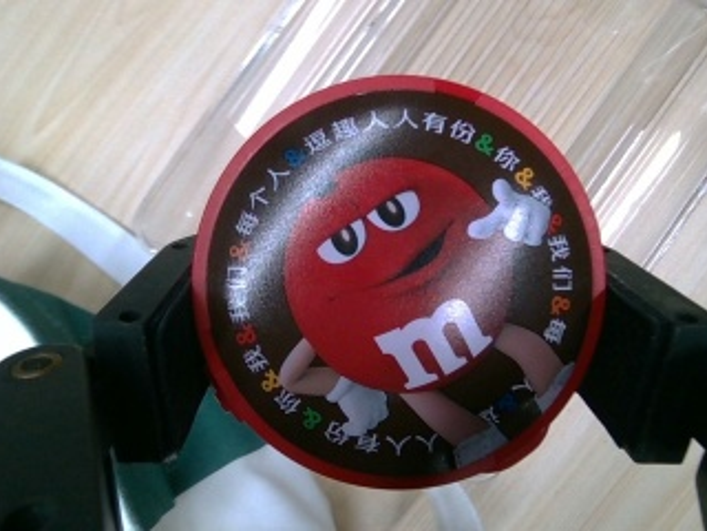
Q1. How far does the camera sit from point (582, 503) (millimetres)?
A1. roughly 240 millimetres

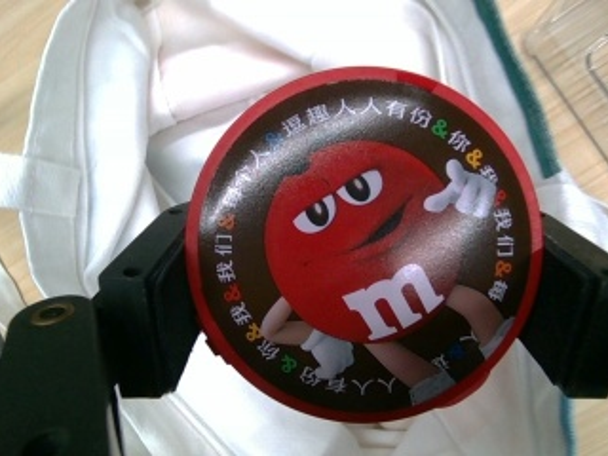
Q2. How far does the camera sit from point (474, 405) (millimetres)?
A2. roughly 225 millimetres

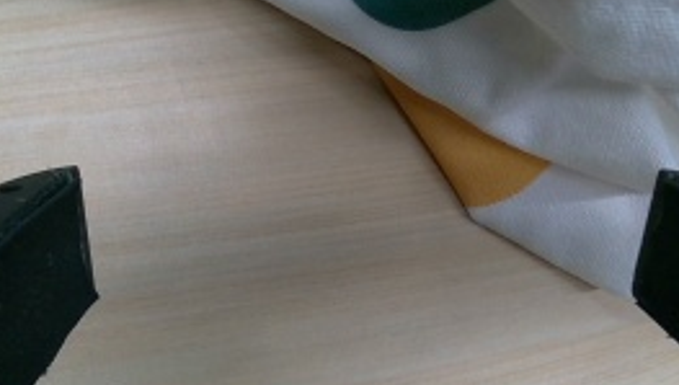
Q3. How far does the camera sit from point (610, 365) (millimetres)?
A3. roughly 157 millimetres

